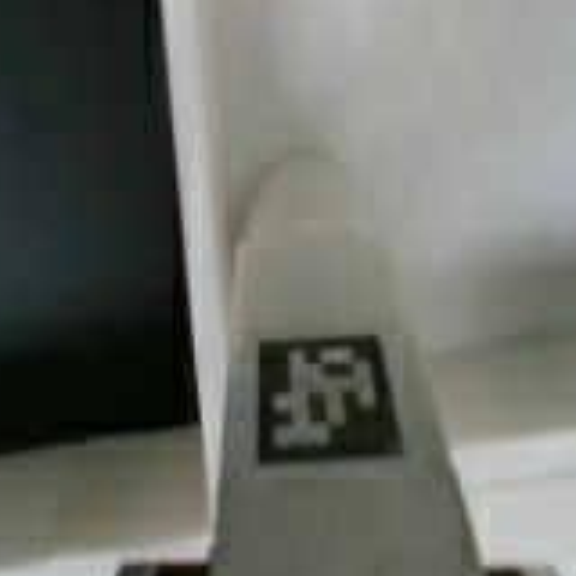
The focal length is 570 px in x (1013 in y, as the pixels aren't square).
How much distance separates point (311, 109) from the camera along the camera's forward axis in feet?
0.45

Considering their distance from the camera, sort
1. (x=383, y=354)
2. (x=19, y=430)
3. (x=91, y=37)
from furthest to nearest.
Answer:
(x=19, y=430), (x=91, y=37), (x=383, y=354)

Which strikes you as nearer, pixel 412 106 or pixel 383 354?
pixel 383 354

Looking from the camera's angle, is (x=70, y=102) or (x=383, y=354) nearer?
(x=383, y=354)

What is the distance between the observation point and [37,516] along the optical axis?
0.14 metres

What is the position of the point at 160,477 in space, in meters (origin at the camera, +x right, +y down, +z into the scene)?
(-0.033, 0.028, 0.148)

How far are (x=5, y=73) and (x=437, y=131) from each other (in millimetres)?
104

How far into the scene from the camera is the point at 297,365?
8.5 centimetres

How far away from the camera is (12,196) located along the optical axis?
0.473 ft

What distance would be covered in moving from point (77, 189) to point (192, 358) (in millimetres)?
38

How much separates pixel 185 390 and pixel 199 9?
6.8 centimetres

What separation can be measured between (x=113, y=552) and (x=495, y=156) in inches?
4.23

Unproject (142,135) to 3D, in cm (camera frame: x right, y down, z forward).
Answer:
(-3.6, -2.1, 14.1)

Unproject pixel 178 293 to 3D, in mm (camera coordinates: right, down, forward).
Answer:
(-29, 1, 151)

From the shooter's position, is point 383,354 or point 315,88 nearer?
point 383,354

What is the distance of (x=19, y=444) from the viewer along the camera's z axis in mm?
160

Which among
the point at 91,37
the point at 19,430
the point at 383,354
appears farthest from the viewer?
the point at 19,430

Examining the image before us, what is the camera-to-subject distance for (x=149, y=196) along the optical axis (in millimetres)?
145

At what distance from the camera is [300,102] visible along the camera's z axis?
137 millimetres

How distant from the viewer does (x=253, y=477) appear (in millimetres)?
70

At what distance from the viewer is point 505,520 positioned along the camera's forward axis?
5.29 inches

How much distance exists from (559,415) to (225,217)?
0.08 meters

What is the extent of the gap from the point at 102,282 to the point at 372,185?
72mm
